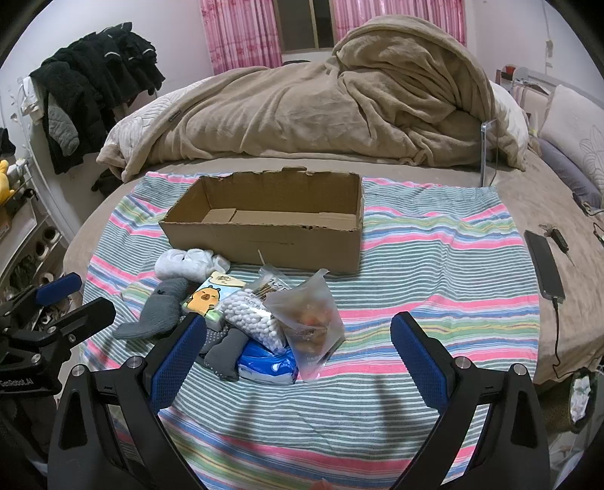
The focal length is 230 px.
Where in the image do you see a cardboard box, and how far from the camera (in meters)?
(264, 242), 0.252 meters

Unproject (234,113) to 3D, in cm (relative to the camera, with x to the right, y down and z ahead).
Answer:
(-16.9, -35.9, 53.4)

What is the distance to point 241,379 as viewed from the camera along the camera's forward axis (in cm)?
19.3

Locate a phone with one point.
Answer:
(543, 264)

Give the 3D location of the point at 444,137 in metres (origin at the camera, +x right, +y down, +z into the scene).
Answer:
(0.361, -0.273, 0.446)

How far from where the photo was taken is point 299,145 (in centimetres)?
54.6

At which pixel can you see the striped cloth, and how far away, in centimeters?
[434,264], 25.2 centimeters

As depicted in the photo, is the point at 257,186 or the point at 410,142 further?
the point at 410,142

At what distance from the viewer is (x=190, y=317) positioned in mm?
102

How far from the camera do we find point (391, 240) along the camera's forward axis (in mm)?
285

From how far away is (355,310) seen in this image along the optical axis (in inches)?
9.50

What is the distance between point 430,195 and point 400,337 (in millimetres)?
355

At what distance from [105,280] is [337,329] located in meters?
0.408

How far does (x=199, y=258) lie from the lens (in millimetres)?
268

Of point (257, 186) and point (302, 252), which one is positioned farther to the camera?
point (257, 186)

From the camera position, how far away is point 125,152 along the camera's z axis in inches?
22.87

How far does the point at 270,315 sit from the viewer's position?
0.202 metres

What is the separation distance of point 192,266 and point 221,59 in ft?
10.386

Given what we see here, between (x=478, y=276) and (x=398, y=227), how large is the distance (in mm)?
134

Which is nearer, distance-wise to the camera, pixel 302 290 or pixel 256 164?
pixel 302 290
